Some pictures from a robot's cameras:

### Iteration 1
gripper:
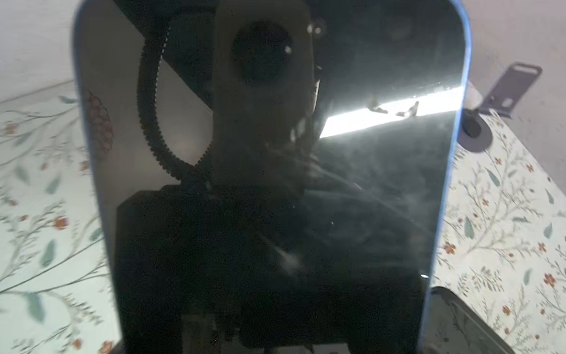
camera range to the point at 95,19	5.8 centimeters.
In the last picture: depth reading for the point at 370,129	6.5 centimeters.
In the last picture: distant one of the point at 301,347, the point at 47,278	The point at 47,278.

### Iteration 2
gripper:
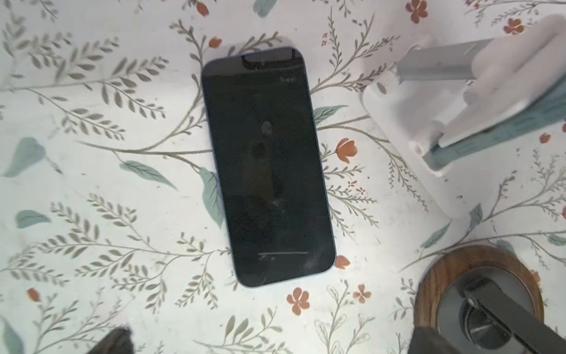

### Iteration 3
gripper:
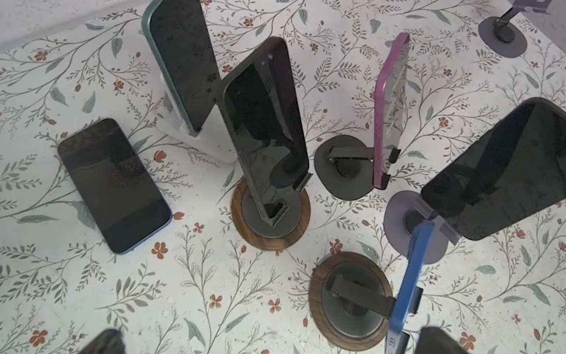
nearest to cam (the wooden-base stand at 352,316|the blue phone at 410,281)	The blue phone.
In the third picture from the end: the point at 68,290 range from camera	36.5 centimeters.
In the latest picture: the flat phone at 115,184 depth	35.9 centimeters.
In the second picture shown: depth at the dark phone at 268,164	21.8 centimeters.
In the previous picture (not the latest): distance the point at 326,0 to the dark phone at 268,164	11.7 centimeters.
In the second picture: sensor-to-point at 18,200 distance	21.3 centimeters.
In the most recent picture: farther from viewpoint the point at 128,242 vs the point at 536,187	The point at 128,242.
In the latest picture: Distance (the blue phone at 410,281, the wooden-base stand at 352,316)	17.0 centimeters.
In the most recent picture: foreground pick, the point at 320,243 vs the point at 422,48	The point at 320,243.
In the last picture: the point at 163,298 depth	33.4 centimeters.
